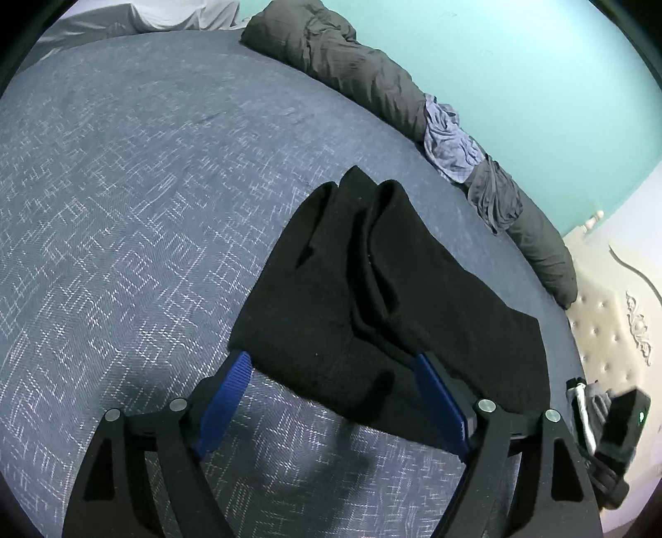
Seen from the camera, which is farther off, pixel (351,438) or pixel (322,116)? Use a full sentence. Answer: Depth comparison of pixel (351,438) and pixel (322,116): the farther is pixel (322,116).
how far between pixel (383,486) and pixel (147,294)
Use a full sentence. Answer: The real-world distance between pixel (383,486) and pixel (147,294) is approximately 18.9 cm.
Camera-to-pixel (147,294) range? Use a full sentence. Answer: The range from the camera to pixel (147,294) is 10.8 cm.
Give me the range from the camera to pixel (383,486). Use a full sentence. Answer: In camera coordinates, pixel (383,486) has a depth of 12.9 cm.
